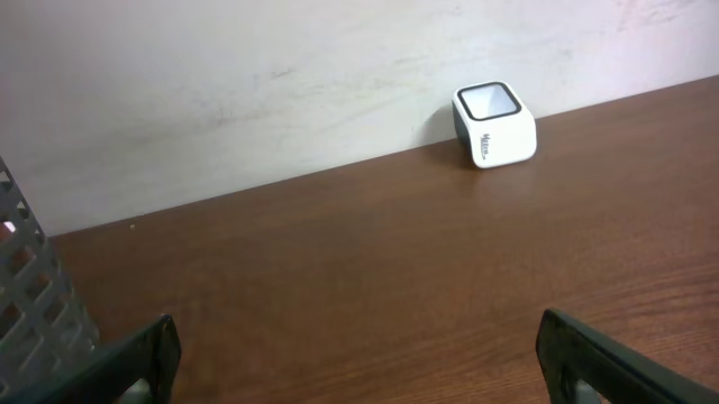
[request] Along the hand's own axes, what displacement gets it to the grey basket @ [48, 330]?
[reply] Left: 21.7 centimeters; down: 11.8 centimeters; forward: 11.5 centimeters
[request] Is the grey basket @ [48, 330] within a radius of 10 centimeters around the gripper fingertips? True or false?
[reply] False
